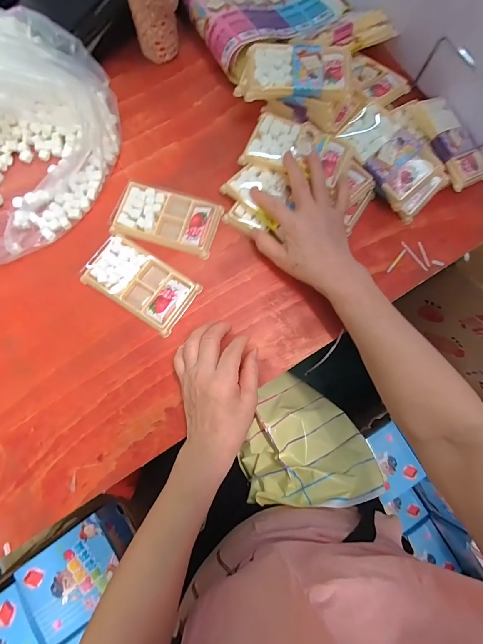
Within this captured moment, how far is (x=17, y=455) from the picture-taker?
0.353 meters

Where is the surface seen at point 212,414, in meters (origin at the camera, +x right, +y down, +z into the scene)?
(-0.029, 0.091, 0.302)

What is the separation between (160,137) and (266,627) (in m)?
0.567

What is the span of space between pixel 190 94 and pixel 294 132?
18.7cm

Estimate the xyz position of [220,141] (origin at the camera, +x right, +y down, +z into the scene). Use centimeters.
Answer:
(-3.0, -26.4, 44.7)

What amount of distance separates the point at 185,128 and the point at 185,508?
0.494 meters

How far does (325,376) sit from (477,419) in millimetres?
726

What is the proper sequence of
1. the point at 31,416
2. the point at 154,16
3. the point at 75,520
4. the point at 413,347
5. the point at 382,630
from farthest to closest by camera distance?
the point at 75,520
the point at 154,16
the point at 31,416
the point at 413,347
the point at 382,630

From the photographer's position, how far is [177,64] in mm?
481

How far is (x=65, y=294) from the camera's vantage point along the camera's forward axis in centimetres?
39.9

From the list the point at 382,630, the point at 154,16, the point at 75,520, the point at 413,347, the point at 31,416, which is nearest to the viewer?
the point at 382,630

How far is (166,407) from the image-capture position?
0.372 metres

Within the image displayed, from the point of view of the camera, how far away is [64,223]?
41.0 cm

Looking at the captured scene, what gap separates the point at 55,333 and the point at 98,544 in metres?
0.445

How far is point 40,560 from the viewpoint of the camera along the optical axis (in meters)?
0.562

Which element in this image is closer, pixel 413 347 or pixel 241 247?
pixel 413 347

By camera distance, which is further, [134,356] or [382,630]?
[134,356]

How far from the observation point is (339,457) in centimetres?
46.5

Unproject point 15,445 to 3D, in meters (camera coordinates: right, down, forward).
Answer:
(-0.262, 0.143, 0.354)

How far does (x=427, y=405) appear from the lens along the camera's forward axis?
317 millimetres

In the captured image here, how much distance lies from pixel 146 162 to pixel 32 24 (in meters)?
0.221

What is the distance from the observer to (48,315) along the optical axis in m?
0.395

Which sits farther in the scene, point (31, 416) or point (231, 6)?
point (231, 6)
